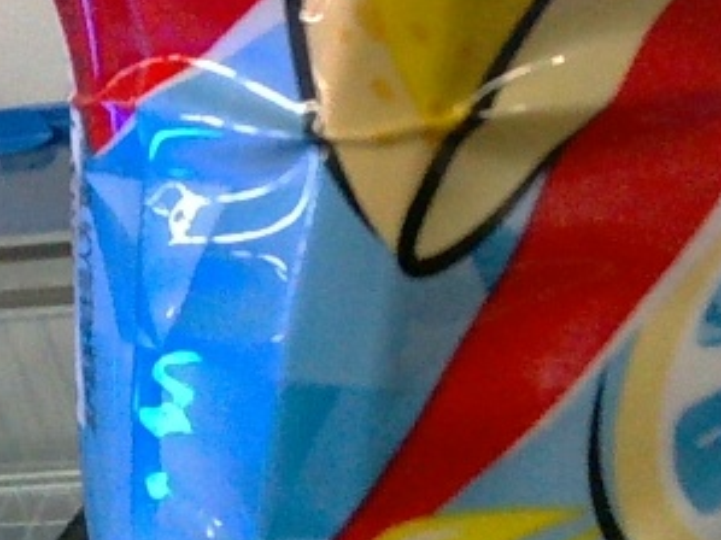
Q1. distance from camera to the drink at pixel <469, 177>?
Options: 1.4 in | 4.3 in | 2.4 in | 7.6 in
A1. 2.4 in

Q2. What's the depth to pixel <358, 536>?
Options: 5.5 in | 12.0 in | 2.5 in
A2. 2.5 in

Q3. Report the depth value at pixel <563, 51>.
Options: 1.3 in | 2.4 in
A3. 2.4 in

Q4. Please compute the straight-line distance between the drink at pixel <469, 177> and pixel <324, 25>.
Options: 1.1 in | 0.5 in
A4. 0.5 in

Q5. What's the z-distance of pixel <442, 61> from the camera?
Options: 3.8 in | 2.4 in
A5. 2.4 in

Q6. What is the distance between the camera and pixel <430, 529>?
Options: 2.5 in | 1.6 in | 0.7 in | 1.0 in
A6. 2.5 in

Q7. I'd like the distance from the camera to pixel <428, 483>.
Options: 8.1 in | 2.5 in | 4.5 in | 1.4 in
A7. 2.5 in

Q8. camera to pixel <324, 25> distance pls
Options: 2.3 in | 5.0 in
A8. 2.3 in

